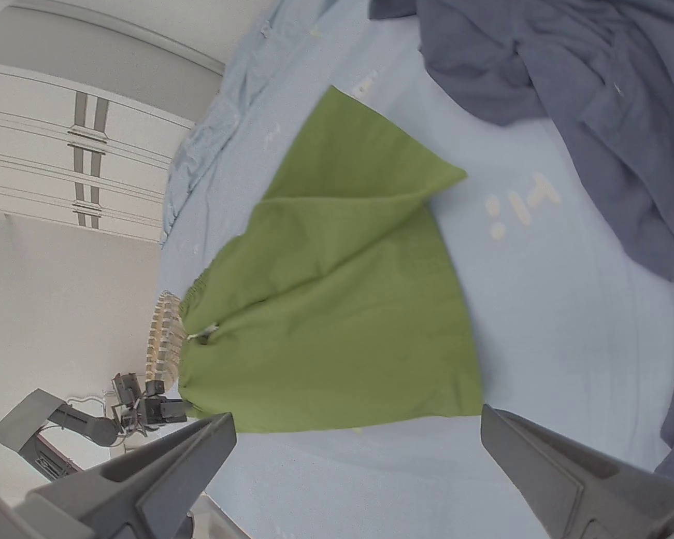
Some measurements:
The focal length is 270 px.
(1) Estimate the camera's range to the spot at (123, 348). (in mm)
Solution: 2628mm
(2) Along the viewing direction, how far away is the spot at (469, 145), in mm?
Solution: 183mm
(3) How much further away from here is the spot at (302, 58) than the spot at (505, 484), in mm?
Solution: 328mm
(4) Which one is farther, camera-wise: the spot at (128, 146) or the spot at (281, 356)?
Solution: the spot at (128, 146)
